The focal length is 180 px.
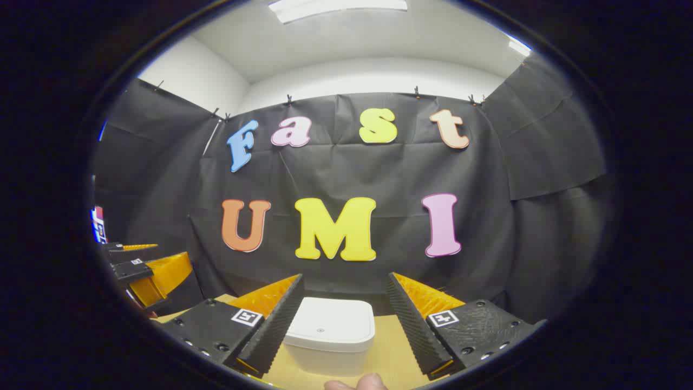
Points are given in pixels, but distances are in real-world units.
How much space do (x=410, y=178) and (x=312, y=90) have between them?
3.835ft

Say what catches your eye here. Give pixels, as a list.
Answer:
- wooden desktop [398, 355]
- white garbage bin [330, 336]

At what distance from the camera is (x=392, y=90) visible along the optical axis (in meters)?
0.906

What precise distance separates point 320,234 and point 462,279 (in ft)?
2.279

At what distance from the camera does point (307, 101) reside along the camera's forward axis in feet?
2.974

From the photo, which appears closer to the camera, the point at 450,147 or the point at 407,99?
the point at 450,147

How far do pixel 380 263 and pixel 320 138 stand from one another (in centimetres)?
73.0

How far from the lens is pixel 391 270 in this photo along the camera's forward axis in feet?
2.096

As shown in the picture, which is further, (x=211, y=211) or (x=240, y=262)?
(x=211, y=211)

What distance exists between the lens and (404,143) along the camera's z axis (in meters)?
0.770

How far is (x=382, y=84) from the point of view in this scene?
105.2 cm

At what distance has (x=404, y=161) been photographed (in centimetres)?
75.1

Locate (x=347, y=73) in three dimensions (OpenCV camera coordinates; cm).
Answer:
(-1.1, -130.3, 113.7)

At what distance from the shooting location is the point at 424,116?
788 millimetres

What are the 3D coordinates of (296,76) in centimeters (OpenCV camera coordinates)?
(-52.6, -144.6, 124.3)

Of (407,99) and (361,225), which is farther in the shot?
(407,99)

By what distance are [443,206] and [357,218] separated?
376 millimetres

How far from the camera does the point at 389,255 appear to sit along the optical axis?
0.654m
